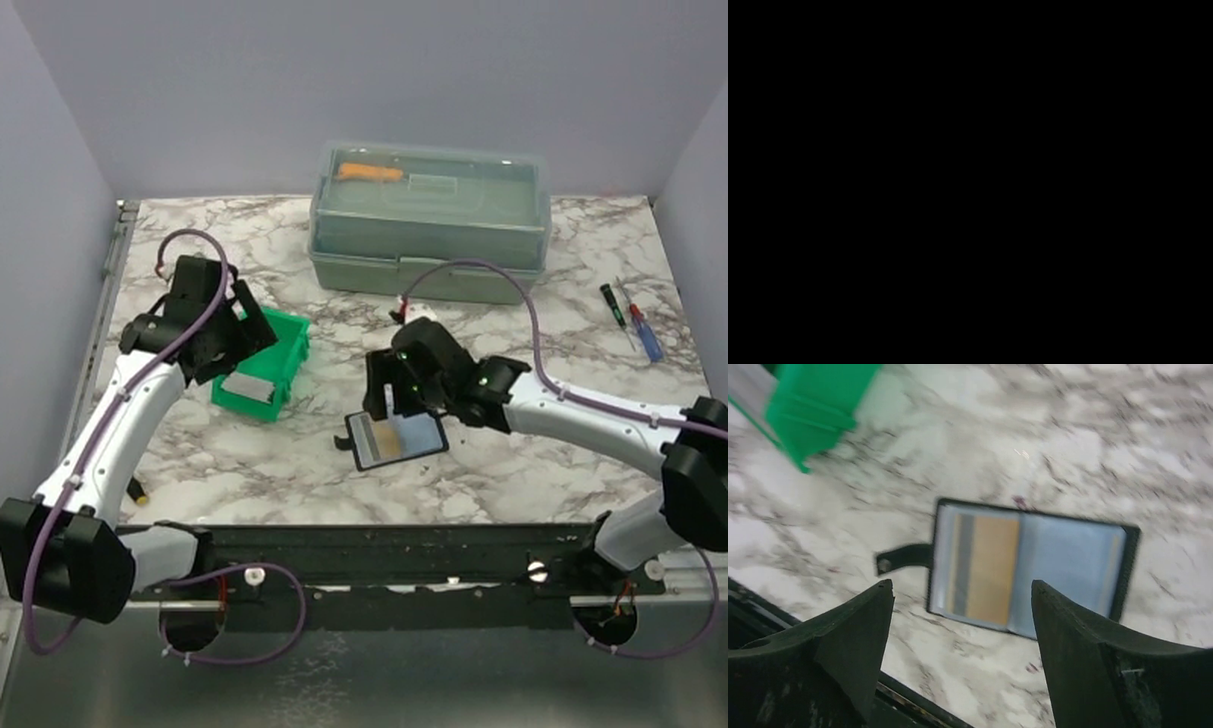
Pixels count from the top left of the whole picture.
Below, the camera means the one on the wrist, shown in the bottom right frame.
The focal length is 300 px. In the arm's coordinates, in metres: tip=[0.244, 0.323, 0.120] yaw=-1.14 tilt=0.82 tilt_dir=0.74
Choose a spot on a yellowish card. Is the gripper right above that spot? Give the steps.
Yellowish card: at (991, 571)
Spot straight below the gripper: (1002, 562)
Error right in the image ~ -0.009 m
Error up in the image ~ -0.007 m
Image right, in the arm's axes = (cos(yaw), sin(yaw)) = (cos(-1.14), sin(-1.14)) = (0.418, -0.909)
Image up, in the arm's axes = (-sin(yaw), cos(yaw)) = (0.909, 0.418)
Move = error right * image right + error up * image up = -0.009 * (0.418, -0.909) + (-0.007) * (0.909, 0.418) = (-0.010, 0.005) m
Target = tip + move = (0.244, 0.323) + (-0.010, 0.005) = (0.234, 0.328) m
Length of the move = sqrt((-0.010)**2 + 0.005**2) = 0.011 m
Lined up (within 0.02 m)? 0.011 < 0.02, so yes
